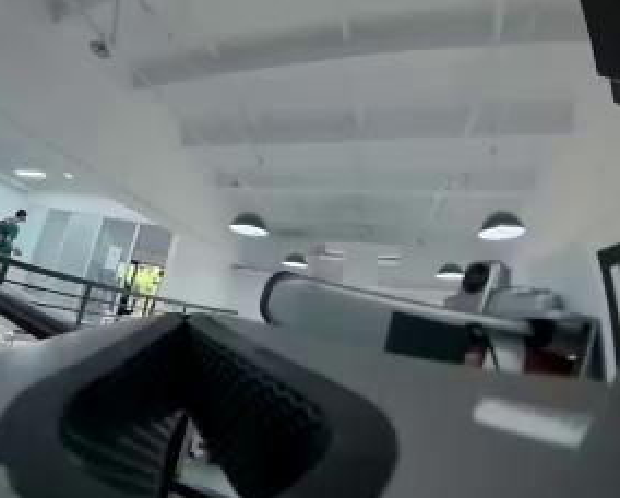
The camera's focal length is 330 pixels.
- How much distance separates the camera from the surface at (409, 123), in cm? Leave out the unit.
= 401.3
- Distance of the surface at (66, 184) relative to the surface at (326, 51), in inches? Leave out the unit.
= 171.3
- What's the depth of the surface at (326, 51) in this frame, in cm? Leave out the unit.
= 282.2
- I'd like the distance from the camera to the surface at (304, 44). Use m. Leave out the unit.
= 2.837
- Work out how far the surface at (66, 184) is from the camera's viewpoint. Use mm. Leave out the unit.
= 4185
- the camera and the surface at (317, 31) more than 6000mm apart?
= no
